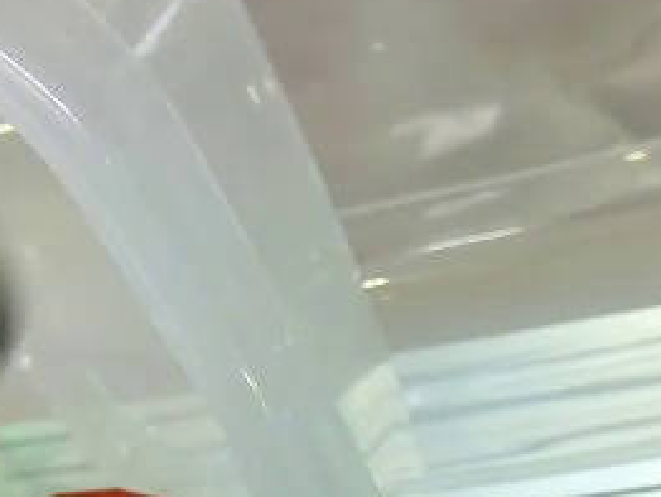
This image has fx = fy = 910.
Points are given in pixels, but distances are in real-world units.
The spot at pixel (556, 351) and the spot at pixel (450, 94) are 11.3 cm apart.
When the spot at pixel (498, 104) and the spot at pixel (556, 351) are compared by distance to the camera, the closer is the spot at pixel (498, 104).
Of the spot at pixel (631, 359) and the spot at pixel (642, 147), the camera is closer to the spot at pixel (642, 147).
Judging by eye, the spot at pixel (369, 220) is 33.0 cm from the camera.
